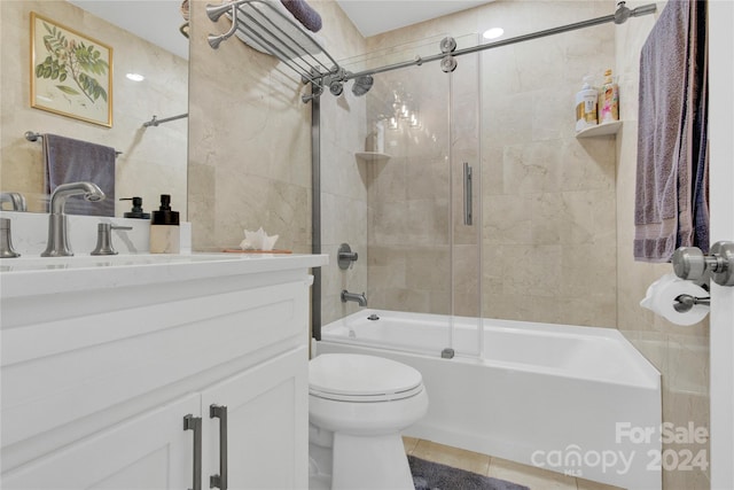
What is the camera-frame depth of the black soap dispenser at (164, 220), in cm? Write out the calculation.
Edges: (164, 194), (164, 253)
Real span across the line of sight ≈ 18.0 cm
Span in the image = 253 − 194 = 59 px
Focal length ≈ 360 px
Distance from the camera = focal length × real span / span in the image = 360 × 18.0 / 59 = 109.8 cm
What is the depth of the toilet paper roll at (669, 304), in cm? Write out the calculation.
Edges: (650, 284), (707, 315)
Real span across the line of sight ≈ 14.0 cm
Span in the image = √((707 − 650)² + (315 − 284)²) = 65 px
Distance from the camera = focal length × real span / span in the image = 360 × 14.0 / 65 = 77.5 cm
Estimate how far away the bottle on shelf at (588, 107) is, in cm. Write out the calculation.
Edges: (586, 76), (586, 128)
Real span across the line of sight ≈ 28.5 cm
Span in the image = 128 − 76 = 52 px
Distance from the camera = focal length × real span / span in the image = 360 × 28.5 / 52 = 197.3 cm
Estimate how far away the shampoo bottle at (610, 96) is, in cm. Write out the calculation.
Edges: (607, 69), (609, 122)
Real span across the line of sight ≈ 28.5 cm
Span in the image = √((609 − 607)² + (122 − 69)²) = 53 px
Distance from the camera = focal length × real span / span in the image = 360 × 28.5 / 53 = 193.6 cm
